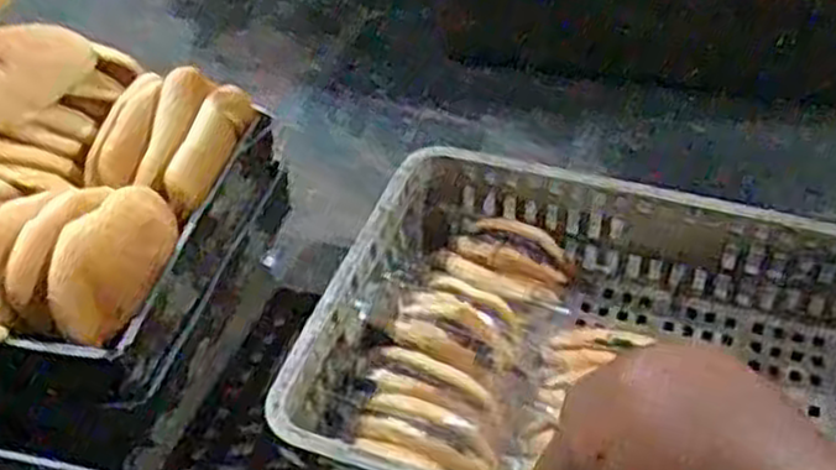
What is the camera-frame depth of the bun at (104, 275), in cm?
82.7
